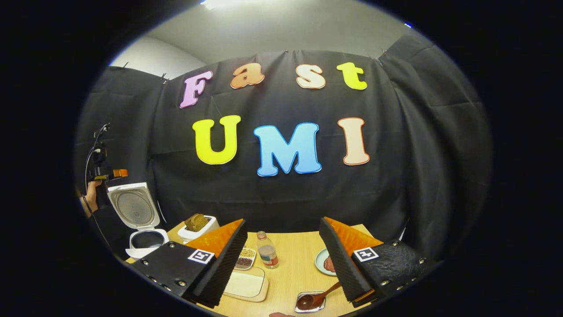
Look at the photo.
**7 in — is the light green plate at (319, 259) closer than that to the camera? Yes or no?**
no

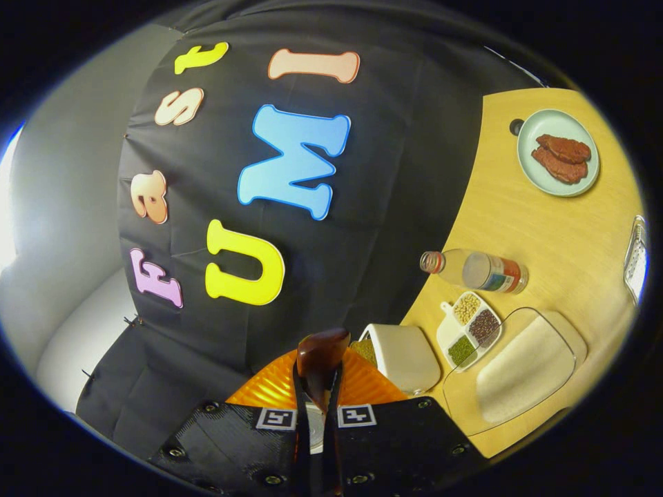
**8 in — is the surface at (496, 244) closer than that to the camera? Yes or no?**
no

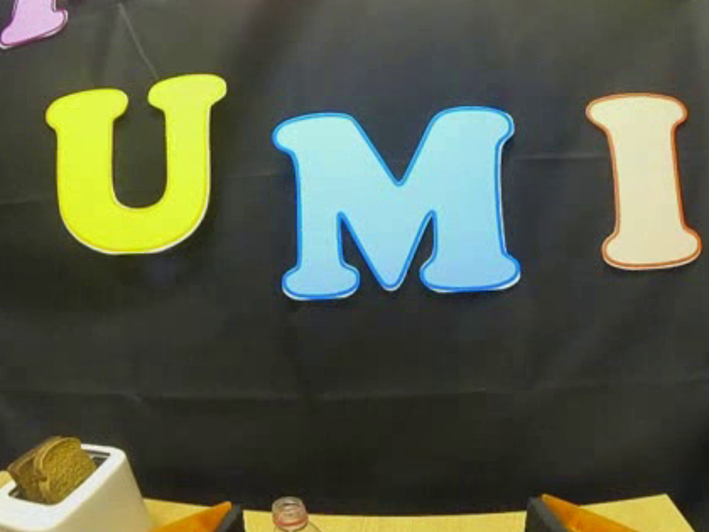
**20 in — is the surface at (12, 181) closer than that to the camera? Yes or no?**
no

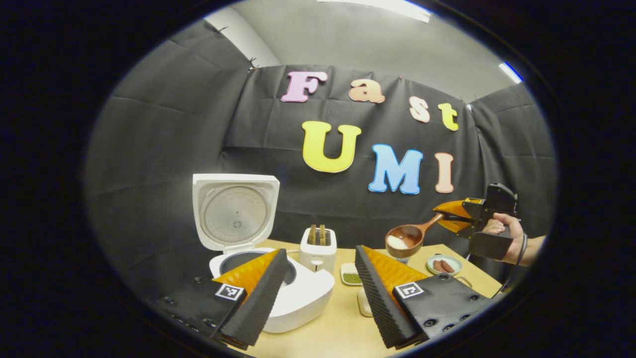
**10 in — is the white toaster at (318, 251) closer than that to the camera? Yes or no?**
no

